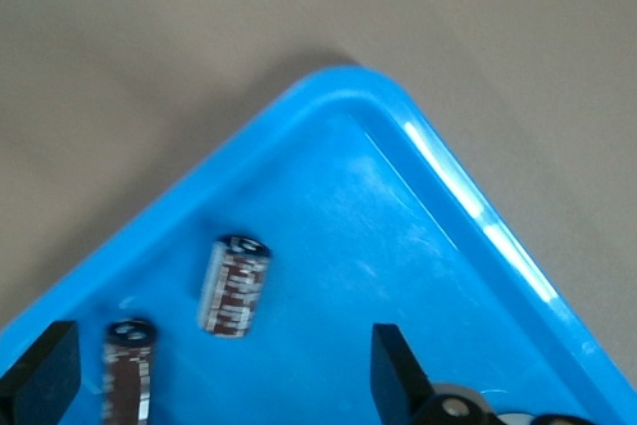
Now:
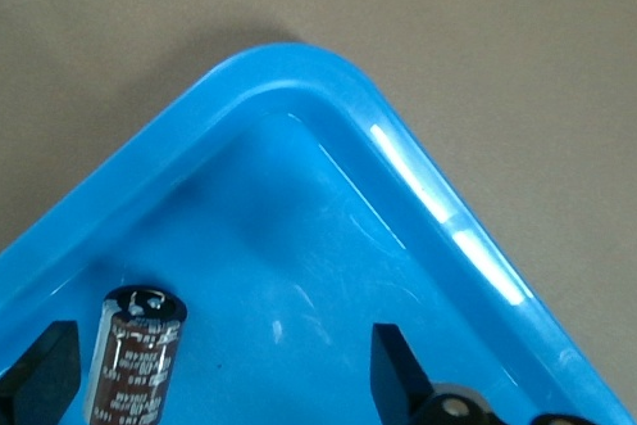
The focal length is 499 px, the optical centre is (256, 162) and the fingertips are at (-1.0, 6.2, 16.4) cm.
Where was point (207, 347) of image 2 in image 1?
[282, 282]
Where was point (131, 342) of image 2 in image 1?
[235, 269]
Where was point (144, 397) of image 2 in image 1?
[242, 309]
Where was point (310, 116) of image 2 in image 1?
[362, 115]
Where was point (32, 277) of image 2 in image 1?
[162, 229]
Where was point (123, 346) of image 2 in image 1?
[230, 271]
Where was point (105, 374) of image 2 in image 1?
[217, 291]
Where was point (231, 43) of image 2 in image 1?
[307, 64]
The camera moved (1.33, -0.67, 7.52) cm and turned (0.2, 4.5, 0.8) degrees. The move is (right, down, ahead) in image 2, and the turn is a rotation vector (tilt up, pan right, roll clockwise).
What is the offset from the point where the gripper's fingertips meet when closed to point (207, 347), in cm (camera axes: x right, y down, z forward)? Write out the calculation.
Same point in image 1: (282, 282)
Lens distortion: small
Corrected for the turn = (282, 282) rotated by (-0.2, -4.5, -0.8) degrees = (244, 284)
Shift in y = 284 − 347 = -63 px
Pixels from centre = 284 − 162 = 122 px
Depth = (focal length × move down − pixels from centre × move ahead) ÷ shift = (499 × (-0.67) − 122 × 7.52) ÷ (-63) = (-334.33 − 917.44) ÷ (-63) = -1251.77 ÷ (-63) = 19.9 cm
Right of the camera = (x − centre x) × depth ÷ focal length = (207 − 256) × 19.9 ÷ 499 = -2.0 cm
Down from the camera = (y − centre y) × depth ÷ focal length = (347 − 162) × 19.9 ÷ 499 = 7.4 cm
Offset = (right, down, depth) − fingertips = (-2.0, 7.4, 19.9) − (-1.0, 6.2, 16.4) = (-1.0, 1.2, 3.5) cm
Would closing now pinch that exact spot? no
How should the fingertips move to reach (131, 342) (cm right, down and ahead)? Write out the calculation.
Same point in image 1: (235, 269)
Lens distortion: small
Corrected for the turn = (235, 269) rotated by (-0.2, -4.5, -0.8) degrees = (197, 272)
Shift in y = 272 − 342 = -70 px
Pixels from centre = 272 − 162 = 110 px
Depth = (focal length × move down − pixels from centre × move ahead) ÷ shift = (499 × (-0.67) − 110 × 7.52) ÷ (-70) = (-334.33 − 827.2) ÷ (-70) = -1161.53 ÷ (-70) = 16.6 cm
Right of the camera = (x − centre x) × depth ÷ focal length = (131 − 256) × 16.6 ÷ 499 = -4.2 cm
Down from the camera = (y − centre y) × depth ÷ focal length = (342 − 162) × 16.6 ÷ 499 = 6.0 cm
Offset = (right, down, depth) − fingertips = (-4.2, 6.0, 16.6) − (-1.0, 6.2, 16.4) = (-3.2, -0.2, 0.2) cm
Would closing now pinch that exact spot? maybe
